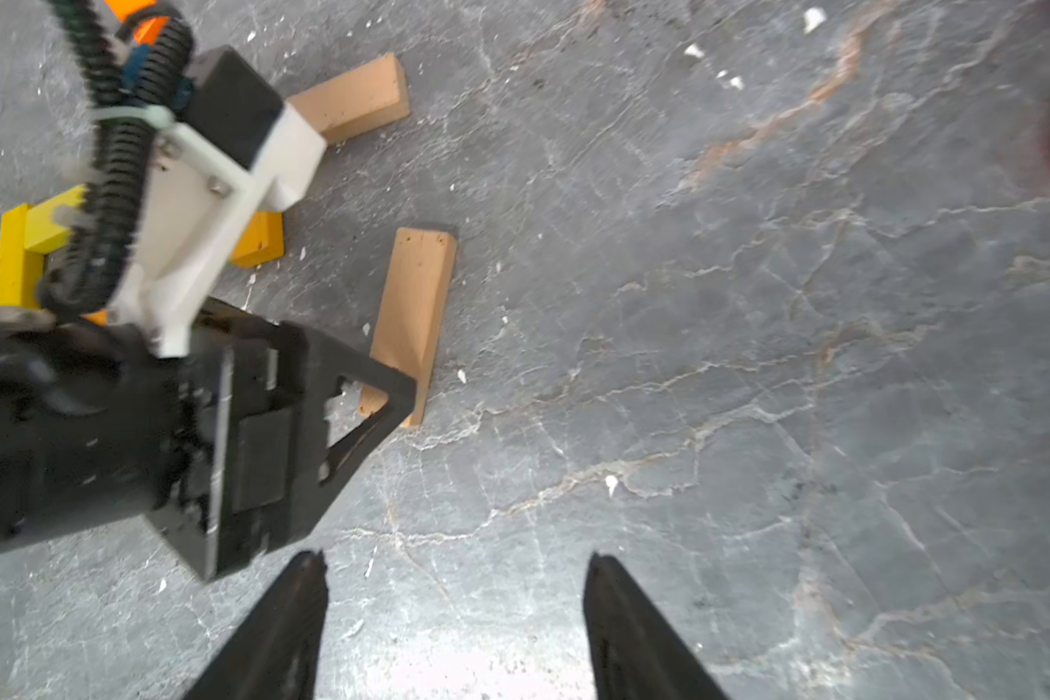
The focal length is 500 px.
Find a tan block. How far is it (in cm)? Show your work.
Position in the image: (424, 251)
Edge pixels: (378, 320), (439, 332)
Span in the image = sqrt((439 - 378)^2 + (332 - 320)^2) = 62 px
Real span: about 3.2 cm
Depth = focal length * real span / span in the image = 500 * 3.2 / 62 = 25.8 cm
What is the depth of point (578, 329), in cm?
22.8
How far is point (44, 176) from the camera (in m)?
0.386
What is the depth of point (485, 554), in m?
0.224
